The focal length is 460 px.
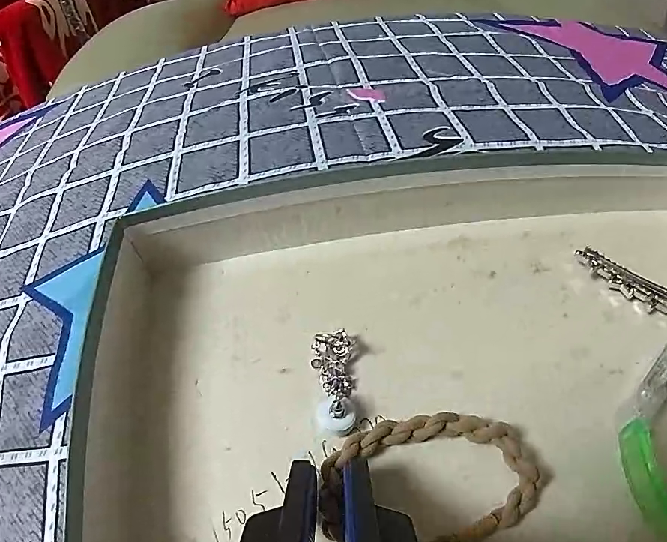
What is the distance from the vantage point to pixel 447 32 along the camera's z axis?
349 millimetres

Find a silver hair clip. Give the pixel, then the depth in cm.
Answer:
(646, 285), 15.7 cm

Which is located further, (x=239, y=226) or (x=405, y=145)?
(x=405, y=145)

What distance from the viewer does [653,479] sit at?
0.332 ft

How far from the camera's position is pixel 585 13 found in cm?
58.5

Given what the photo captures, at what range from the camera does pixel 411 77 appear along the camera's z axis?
0.950 ft

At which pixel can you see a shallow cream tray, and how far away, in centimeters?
(402, 203), 18.0 centimeters

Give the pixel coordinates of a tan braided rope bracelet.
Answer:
[507,450]

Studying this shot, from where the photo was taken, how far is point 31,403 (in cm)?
15.5

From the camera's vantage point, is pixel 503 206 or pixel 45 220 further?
pixel 45 220

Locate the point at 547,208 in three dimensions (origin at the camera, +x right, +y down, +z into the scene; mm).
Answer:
(93, -30, 187)

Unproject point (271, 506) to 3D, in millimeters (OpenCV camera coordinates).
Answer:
(-18, 68, 121)

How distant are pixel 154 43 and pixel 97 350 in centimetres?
63.7

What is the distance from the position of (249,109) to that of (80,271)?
0.470ft

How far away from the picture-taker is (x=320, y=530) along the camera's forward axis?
0.377 feet

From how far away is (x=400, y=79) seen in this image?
28.8 cm

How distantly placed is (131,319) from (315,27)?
1.067 feet

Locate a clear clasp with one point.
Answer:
(659,380)

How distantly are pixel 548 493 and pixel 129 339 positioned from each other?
14.7 cm

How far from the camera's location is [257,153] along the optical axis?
0.794 feet

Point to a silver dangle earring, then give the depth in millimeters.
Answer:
(339, 372), 145 millimeters

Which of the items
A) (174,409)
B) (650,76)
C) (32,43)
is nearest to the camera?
(174,409)
